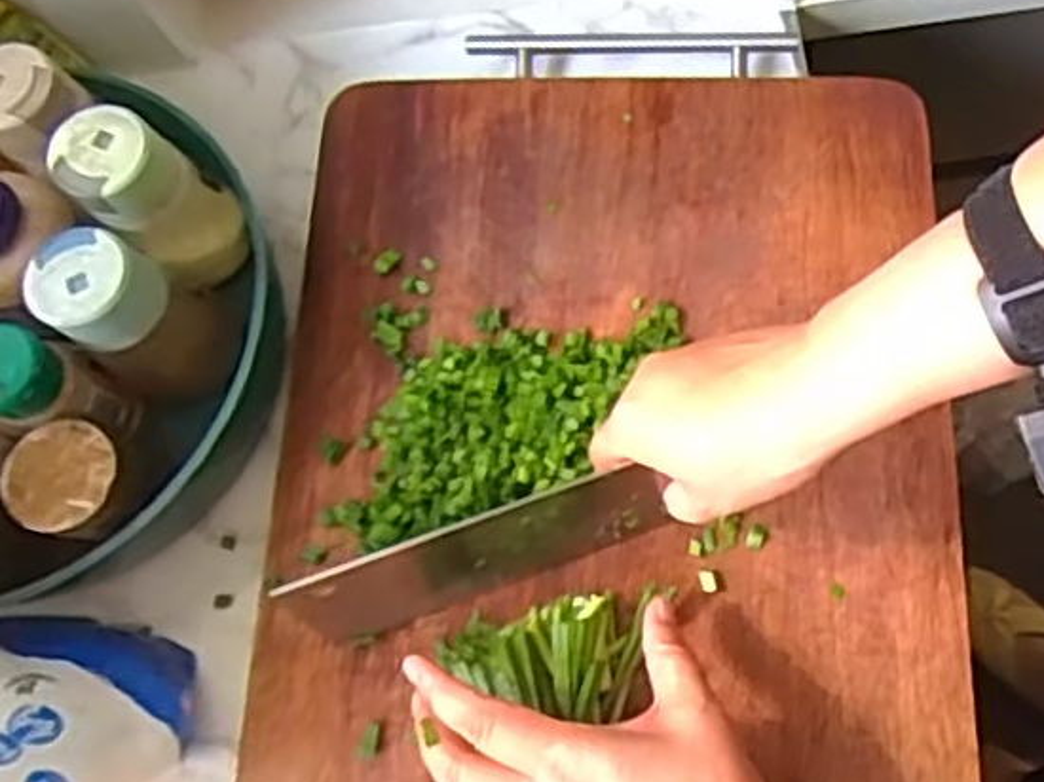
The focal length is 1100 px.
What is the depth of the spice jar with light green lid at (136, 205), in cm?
55.9
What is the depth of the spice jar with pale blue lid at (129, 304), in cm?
54.6
